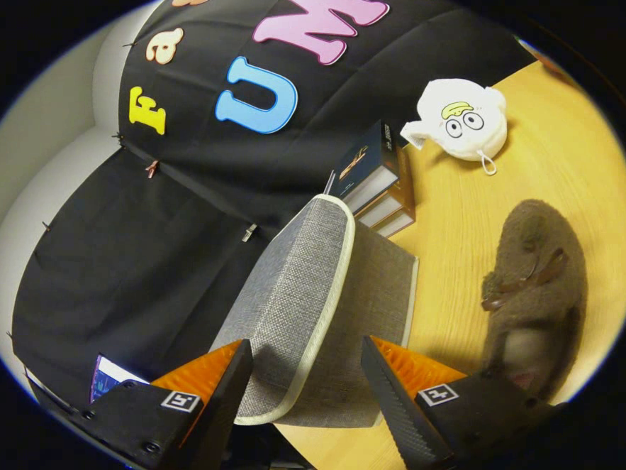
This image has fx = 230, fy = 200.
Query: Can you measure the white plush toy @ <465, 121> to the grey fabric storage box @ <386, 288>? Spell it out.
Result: twenty-seven centimetres
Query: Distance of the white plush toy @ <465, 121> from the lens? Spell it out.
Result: twenty-three centimetres
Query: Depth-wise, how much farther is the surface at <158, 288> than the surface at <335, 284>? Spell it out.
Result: sixty-seven centimetres
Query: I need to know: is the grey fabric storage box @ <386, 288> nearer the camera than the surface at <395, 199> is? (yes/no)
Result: yes
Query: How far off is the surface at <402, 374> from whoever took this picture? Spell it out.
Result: eight centimetres
